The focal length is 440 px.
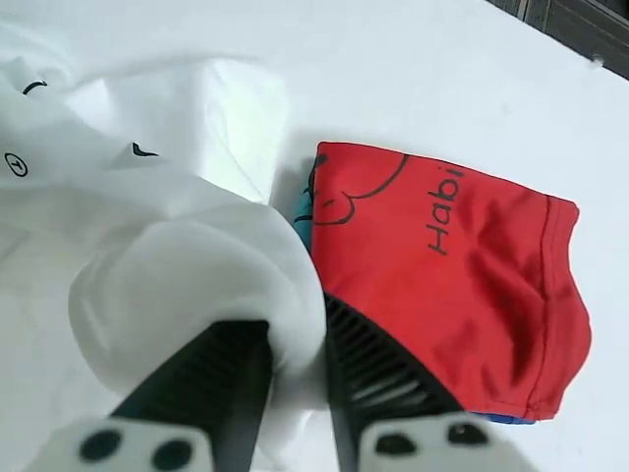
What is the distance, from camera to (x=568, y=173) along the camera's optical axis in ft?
1.164

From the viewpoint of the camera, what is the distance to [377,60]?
322 mm

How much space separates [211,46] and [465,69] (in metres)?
0.190

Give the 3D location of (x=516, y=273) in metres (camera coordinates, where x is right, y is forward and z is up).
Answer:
(0.111, 0.256, -0.022)

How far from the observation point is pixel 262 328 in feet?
0.378

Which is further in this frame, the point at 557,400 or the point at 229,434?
the point at 557,400

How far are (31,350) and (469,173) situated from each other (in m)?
0.260

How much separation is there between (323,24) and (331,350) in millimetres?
272

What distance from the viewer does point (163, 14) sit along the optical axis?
282 millimetres

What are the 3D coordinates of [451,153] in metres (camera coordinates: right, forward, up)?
(0.094, 0.326, 0.061)

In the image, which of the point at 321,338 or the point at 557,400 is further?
the point at 557,400

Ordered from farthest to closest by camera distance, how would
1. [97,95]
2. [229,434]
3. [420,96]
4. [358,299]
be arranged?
1. [420,96]
2. [97,95]
3. [358,299]
4. [229,434]

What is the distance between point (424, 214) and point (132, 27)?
0.212 meters

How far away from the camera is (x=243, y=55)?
11.53 inches

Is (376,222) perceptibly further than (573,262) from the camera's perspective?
No

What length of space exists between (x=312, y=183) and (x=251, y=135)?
0.054 meters

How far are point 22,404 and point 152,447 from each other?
0.203 m

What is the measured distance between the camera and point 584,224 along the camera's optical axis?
350 millimetres

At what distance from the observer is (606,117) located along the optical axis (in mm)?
378

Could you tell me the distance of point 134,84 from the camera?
269 mm

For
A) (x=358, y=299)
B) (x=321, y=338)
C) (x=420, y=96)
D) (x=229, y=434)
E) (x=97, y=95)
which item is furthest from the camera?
(x=420, y=96)

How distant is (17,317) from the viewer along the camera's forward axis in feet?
0.757

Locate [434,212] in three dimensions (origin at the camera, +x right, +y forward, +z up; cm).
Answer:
(6.4, 25.5, 1.4)
